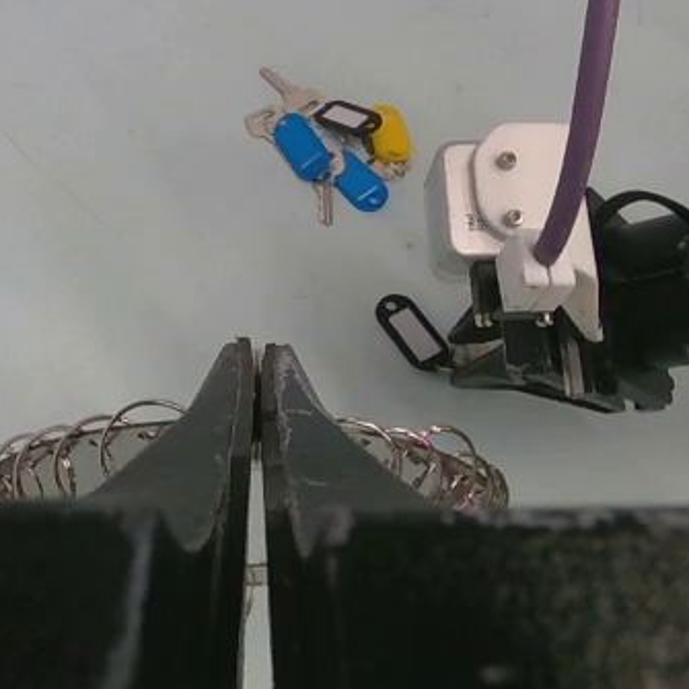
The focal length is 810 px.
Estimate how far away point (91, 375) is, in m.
0.400
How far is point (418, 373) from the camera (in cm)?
40.4
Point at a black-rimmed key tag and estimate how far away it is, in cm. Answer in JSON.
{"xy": [416, 338], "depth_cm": 41.3}
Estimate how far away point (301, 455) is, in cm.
9.4
